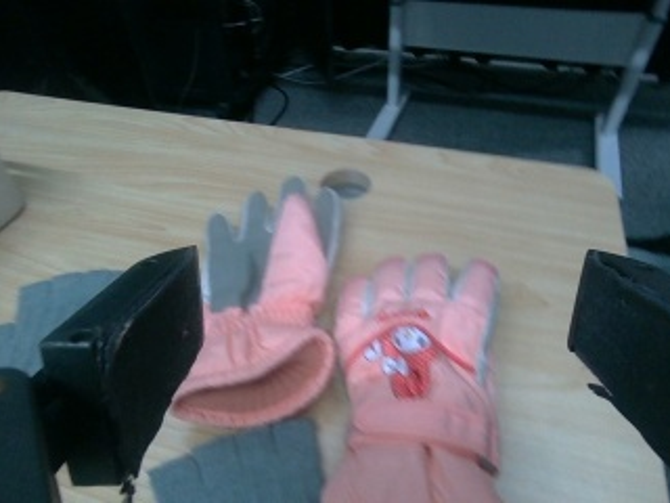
(1) Of the ski gloves near (348, 315) and point (168, 122), is the latter farther from the camera? Return JSON.
Solution: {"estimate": true}
(2) Less than 50 inches between the lens and point (269, 128)? Return JSON.
Solution: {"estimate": true}
(3) The ski gloves near (348, 315) to point (269, 128), how far? Measure in inches. Return JSON.
Solution: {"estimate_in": 12.2}
(4) Compared with point (359, 304), is point (130, 367) closer to the camera? Return JSON.
Solution: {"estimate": true}
(5) Is point (449, 374) nearer to the point the photo was taken from than point (560, 195)? Return JSON.
Solution: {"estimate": true}
(6) I need the actual distance from point (310, 374) to point (359, 304), not the on-screen one. Measure in inches. Return JSON.
Solution: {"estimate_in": 2.3}
(7) Estimate how far from the lens point (310, 374) is. Measure in inches. Return JSON.
Solution: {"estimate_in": 10.7}
